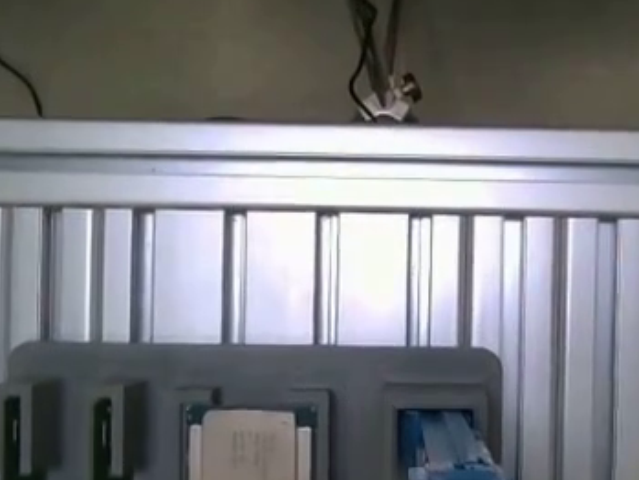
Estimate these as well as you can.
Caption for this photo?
Grey slotted holder on a ribbed metal surface
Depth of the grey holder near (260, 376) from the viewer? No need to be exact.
30 cm
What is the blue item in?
A slot in the grey holder
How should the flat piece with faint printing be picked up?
Grip it gently by its edges and lift it straight out of its slot.
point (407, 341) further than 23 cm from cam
yes
